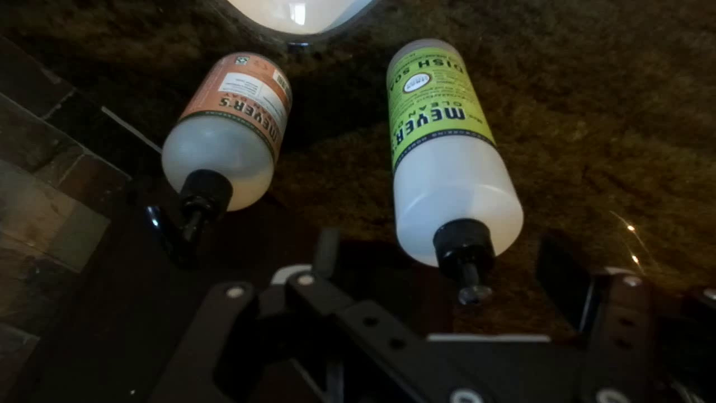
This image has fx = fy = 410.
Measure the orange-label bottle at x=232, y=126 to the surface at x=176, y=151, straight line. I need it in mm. About 36 mm apart.
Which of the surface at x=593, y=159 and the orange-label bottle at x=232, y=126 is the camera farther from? The more distant is the surface at x=593, y=159.
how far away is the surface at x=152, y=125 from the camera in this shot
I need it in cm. 36.5 cm from the camera.
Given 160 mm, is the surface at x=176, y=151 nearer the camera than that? no
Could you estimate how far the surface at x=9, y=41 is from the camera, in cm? I'd estimate 31.3 cm.
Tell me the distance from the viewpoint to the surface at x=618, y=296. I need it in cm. Roughly 10.9 cm from the viewpoint.
